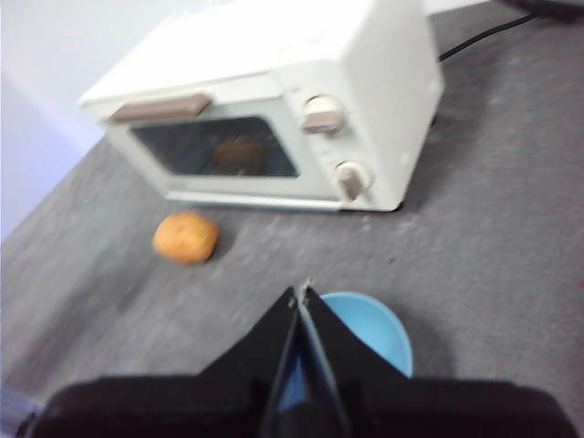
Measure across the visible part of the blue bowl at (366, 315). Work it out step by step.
Actual size ~ 7.9 cm
Edges: (337, 292), (411, 356)
Size in pixels = sqrt((411 - 337)**2 + (356 - 292)**2) = 98 px
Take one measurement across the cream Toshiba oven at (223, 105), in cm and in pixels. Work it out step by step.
Actual size ~ 41.5 cm
Edges: (82, 105), (436, 105)
Size in pixels = 436 - 82 = 354 px
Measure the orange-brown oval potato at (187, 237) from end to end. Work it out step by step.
Actual size ~ 7.6 cm
Edges: (158, 226), (213, 248)
Size in pixels = sqrt((213 - 158)**2 + (248 - 226)**2) = 59 px
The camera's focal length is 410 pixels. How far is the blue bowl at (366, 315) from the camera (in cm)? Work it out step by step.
Distance from the camera = focal length * actual size / size in pixels = 410 * 7.9 / 98 = 33.1 cm
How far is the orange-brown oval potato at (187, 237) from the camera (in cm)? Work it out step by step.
Distance from the camera = focal length * actual size / size in pixels = 410 * 7.6 / 59 = 52.8 cm
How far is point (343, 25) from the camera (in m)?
0.323
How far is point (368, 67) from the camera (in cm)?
33.5
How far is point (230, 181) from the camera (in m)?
0.505
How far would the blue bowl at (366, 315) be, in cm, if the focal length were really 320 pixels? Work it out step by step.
Distance from the camera = focal length * actual size / size in pixels = 320 * 7.9 / 98 = 25.8 cm
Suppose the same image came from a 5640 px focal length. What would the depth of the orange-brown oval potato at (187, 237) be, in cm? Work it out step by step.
Distance from the camera = focal length * actual size / size in pixels = 5640 * 7.6 / 59 = 726.5 cm
